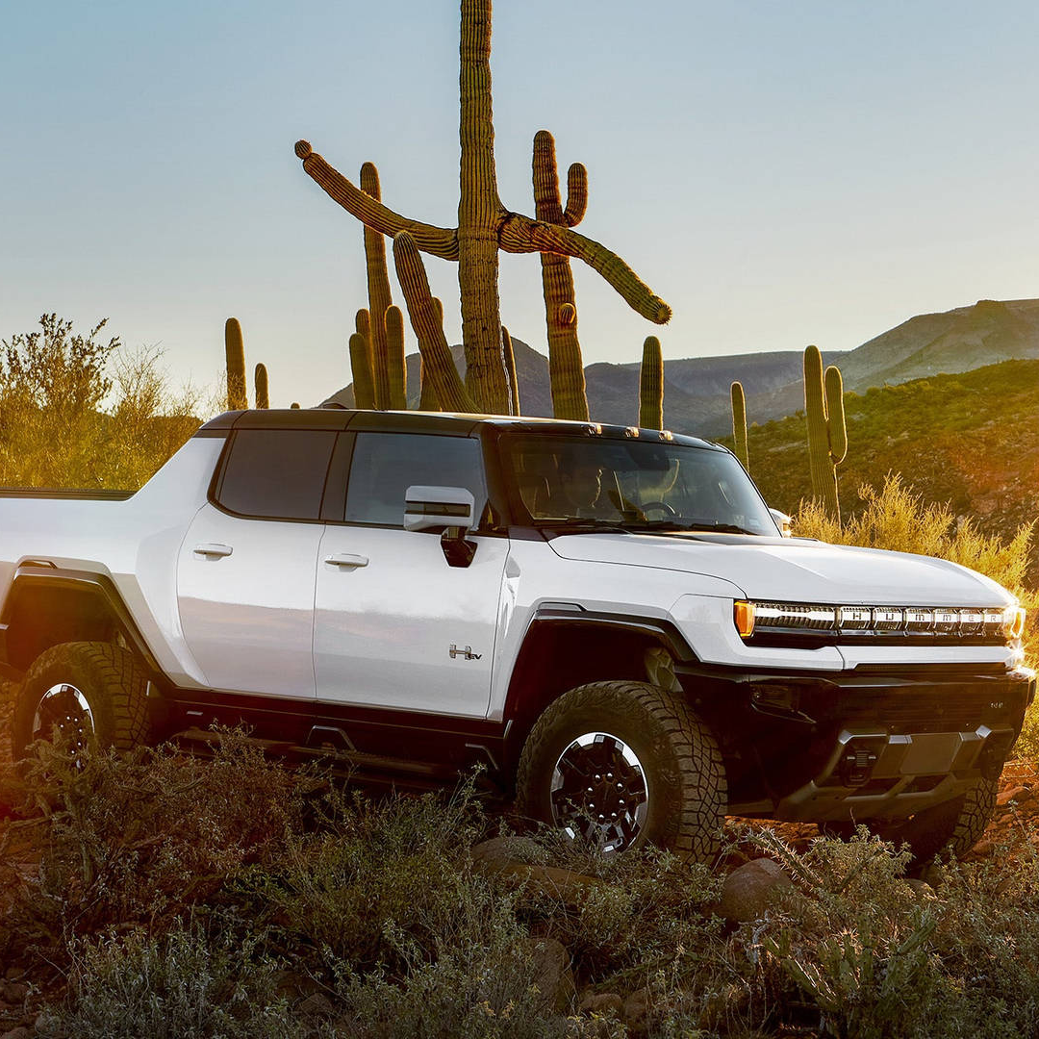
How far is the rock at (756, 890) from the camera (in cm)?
539.8
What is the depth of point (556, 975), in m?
4.688
